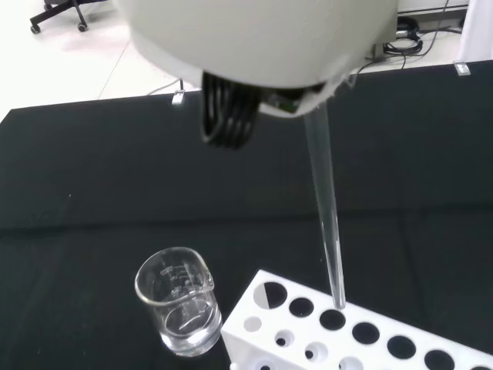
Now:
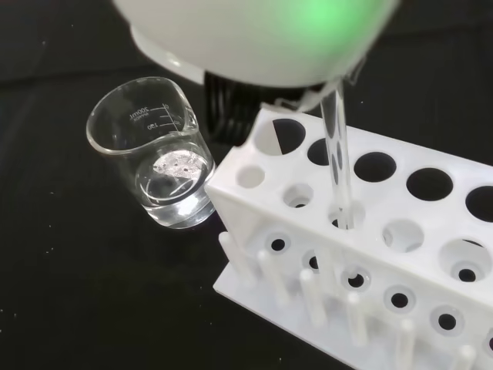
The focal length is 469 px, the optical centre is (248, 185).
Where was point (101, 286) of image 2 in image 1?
out of view
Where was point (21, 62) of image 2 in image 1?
[52, 211]
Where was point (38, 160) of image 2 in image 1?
[71, 297]
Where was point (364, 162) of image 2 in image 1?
[326, 316]
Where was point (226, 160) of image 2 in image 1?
[233, 311]
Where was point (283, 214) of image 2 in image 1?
[274, 352]
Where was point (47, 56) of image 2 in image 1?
[74, 208]
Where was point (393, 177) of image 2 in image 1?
[344, 327]
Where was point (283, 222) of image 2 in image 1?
[274, 357]
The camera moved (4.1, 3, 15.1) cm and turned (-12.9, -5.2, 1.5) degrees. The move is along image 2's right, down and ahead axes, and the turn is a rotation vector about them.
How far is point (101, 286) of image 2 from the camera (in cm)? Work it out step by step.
In image 1: out of view, so can't triangulate
Depth by eye ≈ 35.2 cm
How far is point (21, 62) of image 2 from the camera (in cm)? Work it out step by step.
In image 1: (52, 211)
Lens distortion: small
Corrected for the turn = (52, 211) rotated by (12.9, 5.2, -1.5) degrees = (98, 110)
Shift in x = 98 − 21 = 77 px
Pixels from centre = 98 − 248 = -150 px
Depth = (focal length × move right − pixels from centre × move ahead) / shift = (469 × 4.1 − (-150) × 15.1) / 77 = (1922.9 − (-2265)) / 77 = 4187.9 / 77 = 54.4 cm
